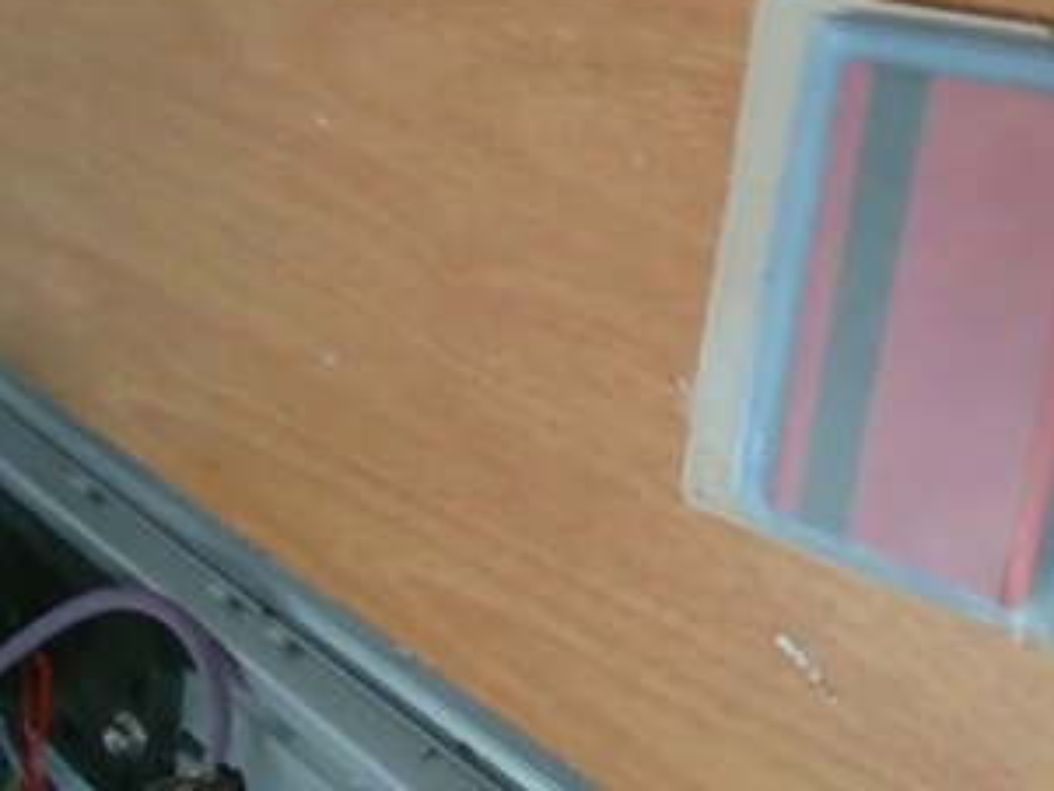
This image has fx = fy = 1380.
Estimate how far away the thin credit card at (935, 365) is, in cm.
24.0
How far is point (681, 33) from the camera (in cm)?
27.4
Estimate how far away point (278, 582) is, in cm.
40.2
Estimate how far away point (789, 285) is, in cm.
25.7
